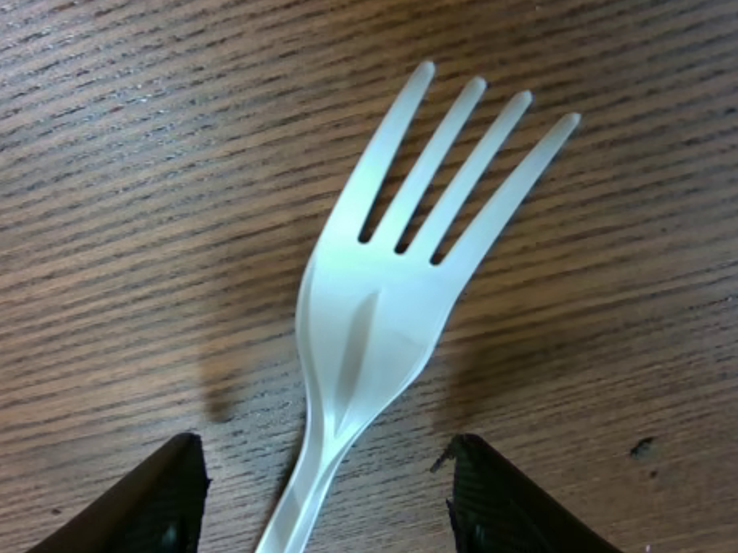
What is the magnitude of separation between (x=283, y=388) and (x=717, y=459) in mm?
92

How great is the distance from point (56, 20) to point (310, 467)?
0.299ft

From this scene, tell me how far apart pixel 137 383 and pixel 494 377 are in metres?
0.07

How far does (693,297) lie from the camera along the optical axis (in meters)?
0.10

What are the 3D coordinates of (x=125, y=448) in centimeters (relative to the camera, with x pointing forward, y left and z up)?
(10.7, 5.2, -3.6)

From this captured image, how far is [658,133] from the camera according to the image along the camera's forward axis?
8.6cm

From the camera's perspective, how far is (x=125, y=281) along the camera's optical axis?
9.2 cm

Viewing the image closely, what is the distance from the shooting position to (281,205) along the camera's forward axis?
8.8cm

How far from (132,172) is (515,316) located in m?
0.07

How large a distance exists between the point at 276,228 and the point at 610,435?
0.08 m

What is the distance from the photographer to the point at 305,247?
3.56 inches

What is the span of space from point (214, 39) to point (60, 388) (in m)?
0.07

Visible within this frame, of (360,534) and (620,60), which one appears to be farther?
(360,534)

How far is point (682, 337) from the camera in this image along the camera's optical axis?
0.10 meters

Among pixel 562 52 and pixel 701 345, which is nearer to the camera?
pixel 562 52

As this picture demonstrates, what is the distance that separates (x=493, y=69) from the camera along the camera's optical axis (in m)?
0.08

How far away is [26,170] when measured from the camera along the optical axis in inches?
3.28

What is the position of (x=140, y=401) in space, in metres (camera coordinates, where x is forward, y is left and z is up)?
(0.102, 0.046, -0.025)

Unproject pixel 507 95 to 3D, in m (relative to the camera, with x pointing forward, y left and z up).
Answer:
(0.082, -0.021, 0.028)

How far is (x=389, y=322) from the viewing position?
94 millimetres

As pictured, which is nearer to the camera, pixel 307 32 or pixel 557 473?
pixel 307 32
